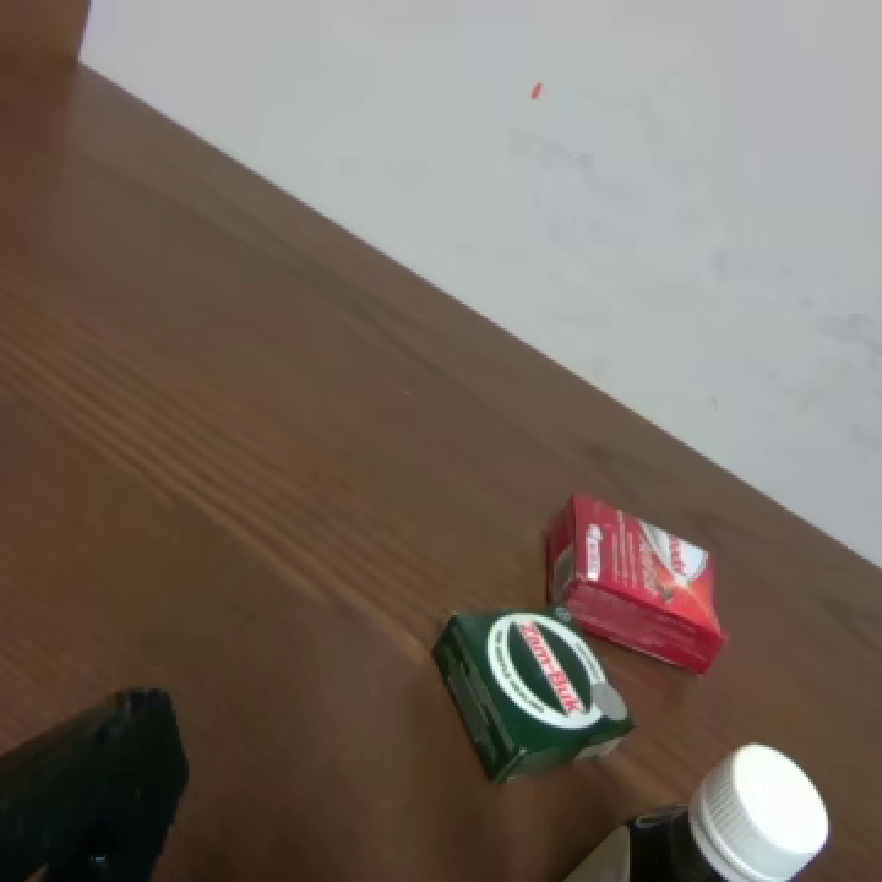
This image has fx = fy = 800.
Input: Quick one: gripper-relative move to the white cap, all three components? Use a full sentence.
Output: Seen from the gripper's frame, the fingertips reach the white cap by moving 5.3 cm to the right, 9.4 cm down and 6.2 cm forward.
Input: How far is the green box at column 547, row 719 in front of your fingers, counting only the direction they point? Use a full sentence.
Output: Projected onto the approach axis, the distance from the fingertips to the green box at column 547, row 719 comes to 15.2 cm.
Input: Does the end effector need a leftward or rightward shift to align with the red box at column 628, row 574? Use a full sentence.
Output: The lateral correction needed for the red box at column 628, row 574 is to the right.
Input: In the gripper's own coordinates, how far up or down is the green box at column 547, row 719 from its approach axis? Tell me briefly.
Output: Move the gripper 15.3 cm down.
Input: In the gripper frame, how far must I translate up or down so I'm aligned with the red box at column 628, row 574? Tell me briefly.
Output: It's 15.4 cm down in the gripper's frame.
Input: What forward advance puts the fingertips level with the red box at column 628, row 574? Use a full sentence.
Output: The forward offset of the red box at column 628, row 574 from the gripper's fingertips along the gripper's pointing direction is 24.6 cm.
